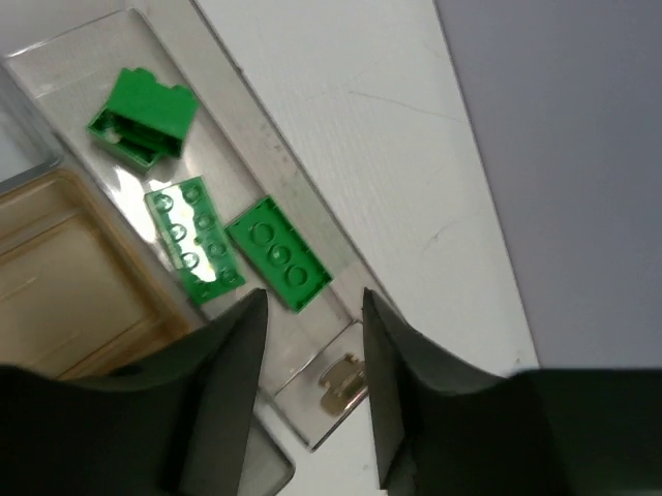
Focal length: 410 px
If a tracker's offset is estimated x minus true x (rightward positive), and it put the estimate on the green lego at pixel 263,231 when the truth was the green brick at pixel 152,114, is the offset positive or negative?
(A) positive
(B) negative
A
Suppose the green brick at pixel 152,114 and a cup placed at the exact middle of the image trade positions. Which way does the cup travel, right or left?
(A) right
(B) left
B
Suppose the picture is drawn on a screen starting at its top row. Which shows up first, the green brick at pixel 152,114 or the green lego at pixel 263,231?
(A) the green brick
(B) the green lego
A
